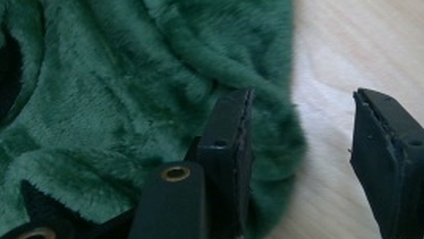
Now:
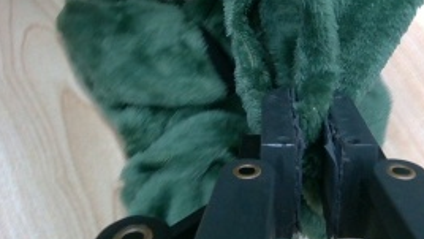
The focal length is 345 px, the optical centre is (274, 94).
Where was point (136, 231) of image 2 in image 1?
on the gripper
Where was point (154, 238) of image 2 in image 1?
on the gripper
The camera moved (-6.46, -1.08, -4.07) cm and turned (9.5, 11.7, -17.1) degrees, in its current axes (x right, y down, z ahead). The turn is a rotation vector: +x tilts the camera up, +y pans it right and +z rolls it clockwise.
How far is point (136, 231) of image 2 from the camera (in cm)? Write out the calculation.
Same point in image 1: it moves with the camera, so can't triangulate
Estimated depth ≈ 5.8 cm
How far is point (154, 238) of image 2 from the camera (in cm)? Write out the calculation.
Same point in image 1: it moves with the camera, so can't triangulate
Estimated depth ≈ 5.6 cm
